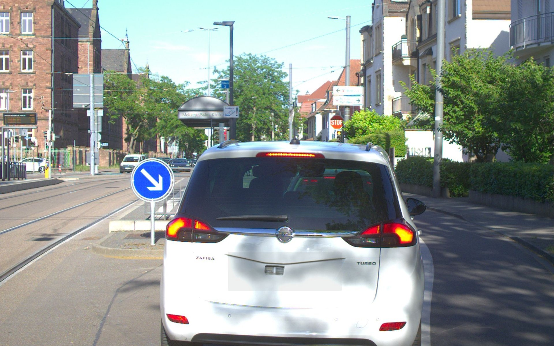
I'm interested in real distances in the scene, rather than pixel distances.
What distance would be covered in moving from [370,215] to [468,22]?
1821 inches

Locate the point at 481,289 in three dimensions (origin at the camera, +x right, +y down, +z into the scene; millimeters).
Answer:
(2502, 1444, 12016)

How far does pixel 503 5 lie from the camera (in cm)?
4966

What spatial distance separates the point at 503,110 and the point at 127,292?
20979mm

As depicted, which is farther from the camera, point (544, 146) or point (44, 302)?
point (544, 146)

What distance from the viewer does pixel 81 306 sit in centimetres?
1003

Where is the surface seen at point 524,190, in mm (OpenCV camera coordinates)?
(6636, 546, 26301)

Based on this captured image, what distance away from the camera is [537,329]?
9.13 m

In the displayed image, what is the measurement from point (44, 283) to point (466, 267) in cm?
591

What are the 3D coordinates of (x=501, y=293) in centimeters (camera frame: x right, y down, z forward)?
(265, 144, 1155)

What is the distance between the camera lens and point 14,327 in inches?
343

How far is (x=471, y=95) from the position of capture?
34540 millimetres

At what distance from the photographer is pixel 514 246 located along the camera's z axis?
17.5m

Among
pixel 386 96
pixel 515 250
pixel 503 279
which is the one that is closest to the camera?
pixel 503 279

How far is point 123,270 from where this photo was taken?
13.0 meters

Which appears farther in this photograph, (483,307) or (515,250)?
(515,250)

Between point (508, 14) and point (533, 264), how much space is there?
3686 cm

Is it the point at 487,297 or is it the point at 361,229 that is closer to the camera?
the point at 361,229

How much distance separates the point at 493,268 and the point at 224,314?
855cm

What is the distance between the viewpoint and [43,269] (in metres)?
13.2

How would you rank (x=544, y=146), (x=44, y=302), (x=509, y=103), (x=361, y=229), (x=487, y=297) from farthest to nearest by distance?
(x=544, y=146)
(x=509, y=103)
(x=487, y=297)
(x=44, y=302)
(x=361, y=229)

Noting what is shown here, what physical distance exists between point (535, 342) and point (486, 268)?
18.5ft

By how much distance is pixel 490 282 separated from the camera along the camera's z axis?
12.6 metres
